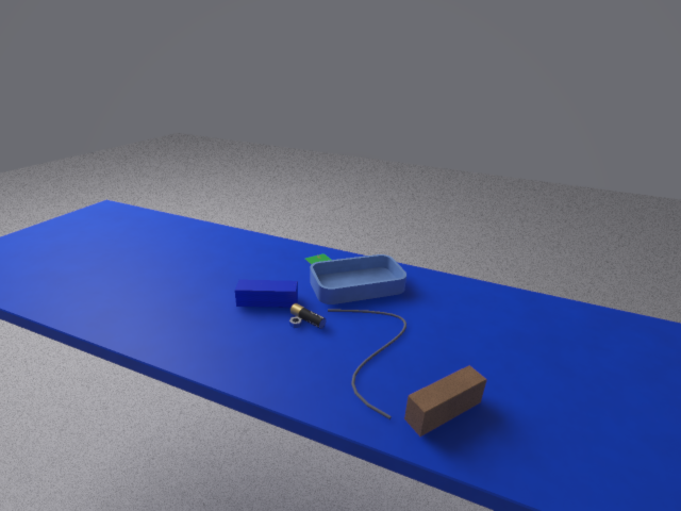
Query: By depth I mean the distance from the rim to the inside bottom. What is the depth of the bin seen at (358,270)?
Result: 31 mm
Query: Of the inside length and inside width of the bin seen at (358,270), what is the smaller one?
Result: 102 mm
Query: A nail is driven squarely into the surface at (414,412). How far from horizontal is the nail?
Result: 0 deg
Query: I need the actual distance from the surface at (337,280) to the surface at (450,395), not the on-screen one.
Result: 385 mm
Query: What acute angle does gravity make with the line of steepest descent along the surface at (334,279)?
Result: 90 deg
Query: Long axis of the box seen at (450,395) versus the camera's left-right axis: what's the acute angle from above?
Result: 31 deg
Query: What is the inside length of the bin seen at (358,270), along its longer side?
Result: 180 mm
